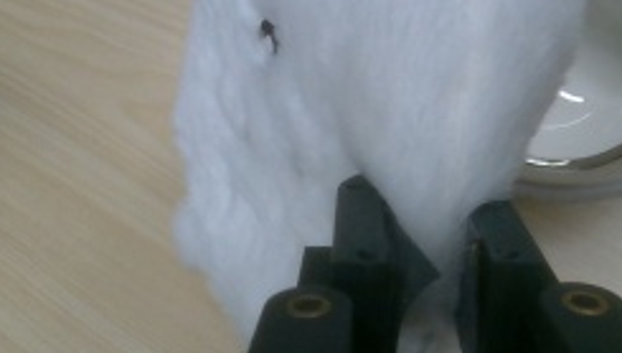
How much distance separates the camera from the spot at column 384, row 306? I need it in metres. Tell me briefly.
From the lens, the spot at column 384, row 306 is about 0.077 metres away.
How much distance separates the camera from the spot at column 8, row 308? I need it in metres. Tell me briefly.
From the lens, the spot at column 8, row 308 is about 0.306 metres away.
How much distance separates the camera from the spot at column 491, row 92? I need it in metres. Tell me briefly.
From the lens, the spot at column 491, row 92 is about 0.080 metres away.
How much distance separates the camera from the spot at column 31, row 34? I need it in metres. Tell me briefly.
From the lens, the spot at column 31, row 34 is about 0.348 metres away.
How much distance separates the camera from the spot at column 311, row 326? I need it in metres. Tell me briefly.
From the lens, the spot at column 311, row 326 is about 0.067 metres away.
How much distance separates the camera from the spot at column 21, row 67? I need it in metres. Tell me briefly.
From the lens, the spot at column 21, row 67 is about 0.344 metres away.
